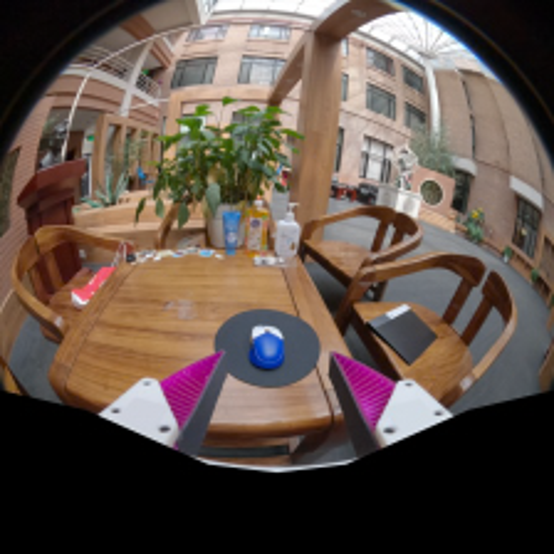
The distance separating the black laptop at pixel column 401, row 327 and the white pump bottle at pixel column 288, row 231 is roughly 57 centimetres.
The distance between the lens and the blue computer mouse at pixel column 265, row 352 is 36 centimetres.
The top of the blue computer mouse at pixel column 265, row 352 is 4 centimetres above the tabletop.
